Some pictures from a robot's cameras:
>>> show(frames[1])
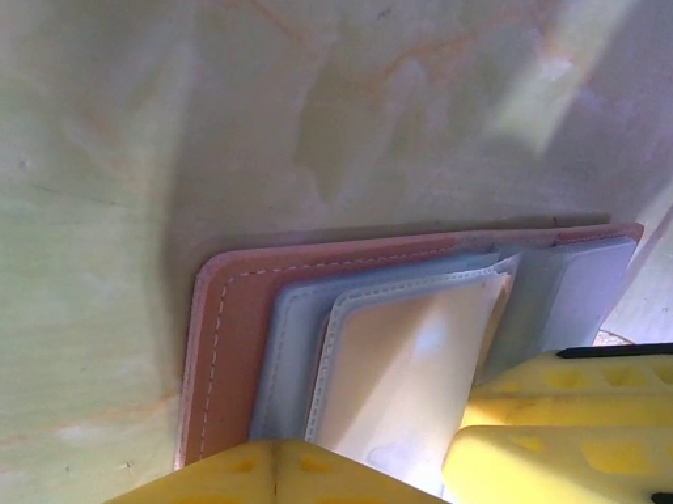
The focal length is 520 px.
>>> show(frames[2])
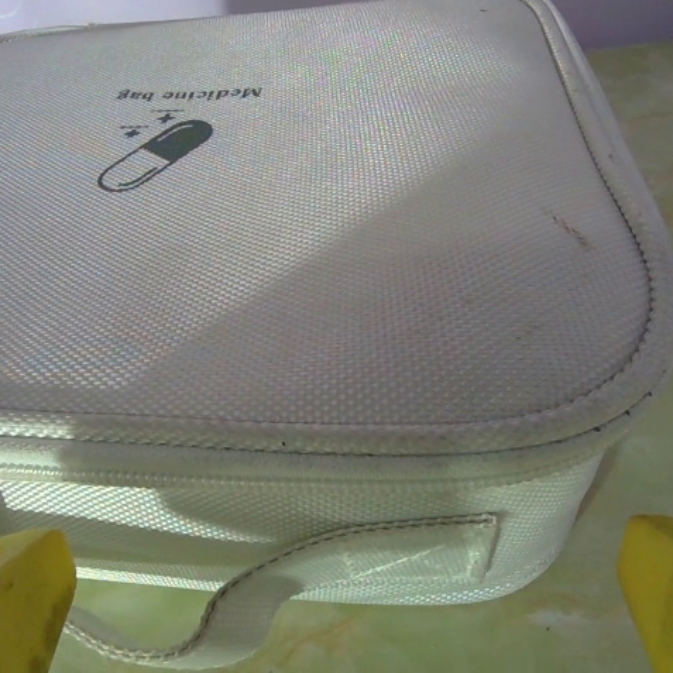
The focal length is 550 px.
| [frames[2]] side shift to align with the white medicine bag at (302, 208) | 0.9 centimetres to the left |
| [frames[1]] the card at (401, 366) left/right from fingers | 2.5 centimetres to the right |
